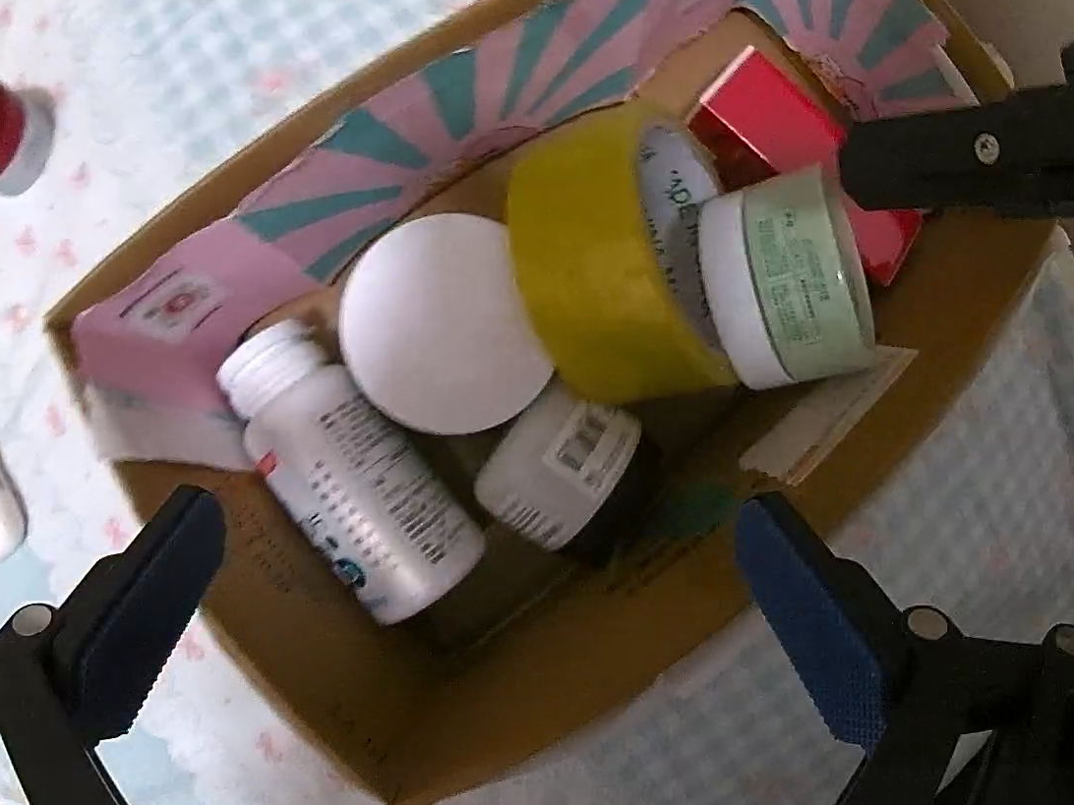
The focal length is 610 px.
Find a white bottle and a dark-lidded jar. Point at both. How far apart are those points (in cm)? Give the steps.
White bottle: at (350, 473), depth ≈ 17.2 cm
Dark-lidded jar: at (566, 473), depth ≈ 17.3 cm
Gap across the image ≈ 6.3 cm
Depth gap = 17.3 - 17.2 = 0.1 cm
Distance = √(gap across the image² + depth gap²) = √(6.3² + 0.1²) = 6.3 cm
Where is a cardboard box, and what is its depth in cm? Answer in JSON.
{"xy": [512, 743], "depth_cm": 12.0}
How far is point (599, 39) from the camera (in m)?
0.192
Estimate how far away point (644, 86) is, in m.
0.237
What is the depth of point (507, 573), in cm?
21.2
